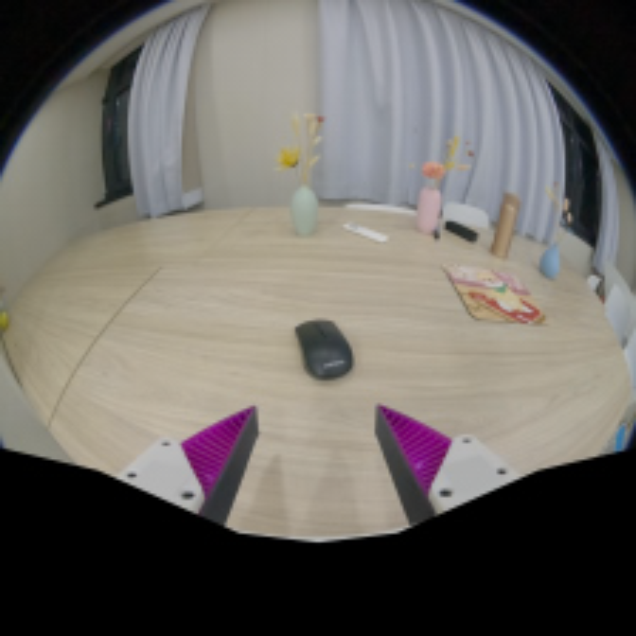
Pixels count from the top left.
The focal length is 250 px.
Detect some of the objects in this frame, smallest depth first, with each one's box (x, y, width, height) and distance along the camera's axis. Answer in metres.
- black computer mouse: [295, 321, 57, 59]; 0.287 m
- colorful placemat: [443, 264, 102, 60]; 0.444 m
- yellow flower: [278, 148, 23, 22]; 0.494 m
- brown cylinder: [491, 193, 29, 65]; 0.505 m
- pink flower: [423, 162, 23, 17]; 0.549 m
- green vase: [290, 185, 28, 51]; 0.569 m
- pink vase: [417, 187, 23, 49]; 0.613 m
- black case: [446, 221, 31, 20]; 0.712 m
- white chair: [443, 202, 48, 28]; 1.112 m

